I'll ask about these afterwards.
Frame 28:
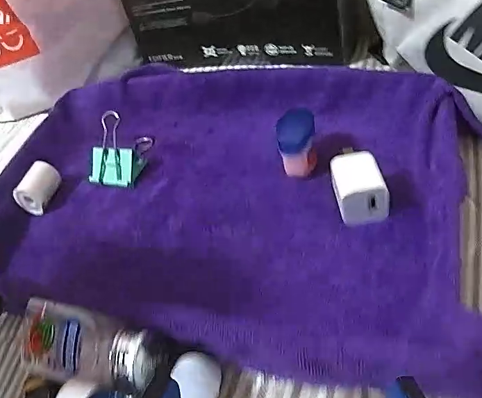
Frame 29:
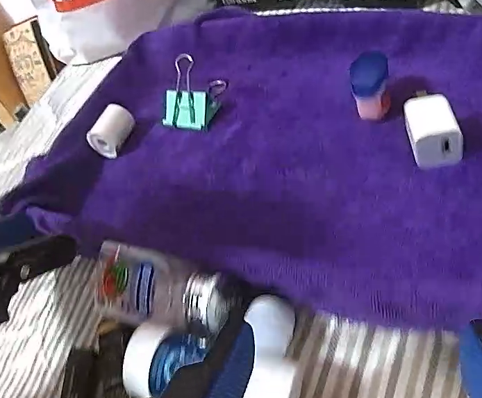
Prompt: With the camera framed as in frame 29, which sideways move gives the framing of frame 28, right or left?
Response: right

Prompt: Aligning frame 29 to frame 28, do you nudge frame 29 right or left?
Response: left

